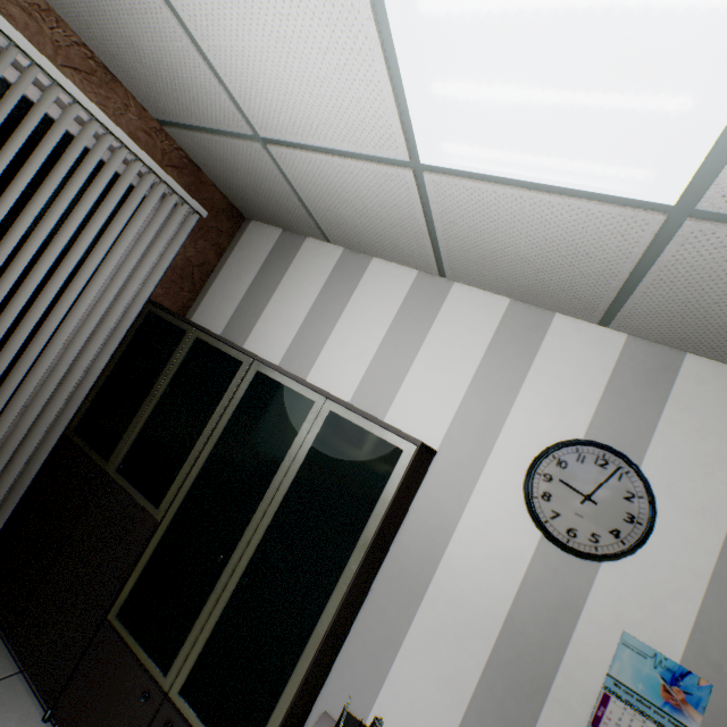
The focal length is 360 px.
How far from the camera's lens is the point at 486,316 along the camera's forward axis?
7.75 ft

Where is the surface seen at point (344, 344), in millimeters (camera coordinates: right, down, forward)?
(-136, -136, 2635)

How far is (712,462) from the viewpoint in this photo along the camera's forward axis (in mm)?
1775

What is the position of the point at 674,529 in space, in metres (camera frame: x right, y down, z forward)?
(1.49, 0.80, 1.75)

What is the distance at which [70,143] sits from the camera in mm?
2299

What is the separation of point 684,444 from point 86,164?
3.65 m

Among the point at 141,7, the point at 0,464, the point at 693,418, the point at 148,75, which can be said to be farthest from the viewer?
the point at 0,464

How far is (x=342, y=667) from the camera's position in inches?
79.5

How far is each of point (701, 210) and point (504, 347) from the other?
116cm

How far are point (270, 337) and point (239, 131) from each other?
1376 millimetres

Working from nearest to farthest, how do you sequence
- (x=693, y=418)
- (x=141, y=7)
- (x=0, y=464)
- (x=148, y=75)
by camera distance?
(x=141, y=7)
(x=693, y=418)
(x=148, y=75)
(x=0, y=464)

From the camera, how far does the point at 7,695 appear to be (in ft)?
6.38

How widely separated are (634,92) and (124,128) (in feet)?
9.08

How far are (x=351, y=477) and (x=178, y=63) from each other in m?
2.20

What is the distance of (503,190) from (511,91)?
42 centimetres

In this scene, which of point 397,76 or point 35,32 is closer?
point 397,76

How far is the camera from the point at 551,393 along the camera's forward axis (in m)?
2.10

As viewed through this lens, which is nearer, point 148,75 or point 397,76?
point 397,76

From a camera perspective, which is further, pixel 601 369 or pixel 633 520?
pixel 601 369

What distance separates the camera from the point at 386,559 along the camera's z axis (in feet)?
6.93

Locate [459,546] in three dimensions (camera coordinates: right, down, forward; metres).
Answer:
(0.53, 1.02, 2.01)

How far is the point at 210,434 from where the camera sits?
210 centimetres

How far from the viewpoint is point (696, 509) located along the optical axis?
1742 mm
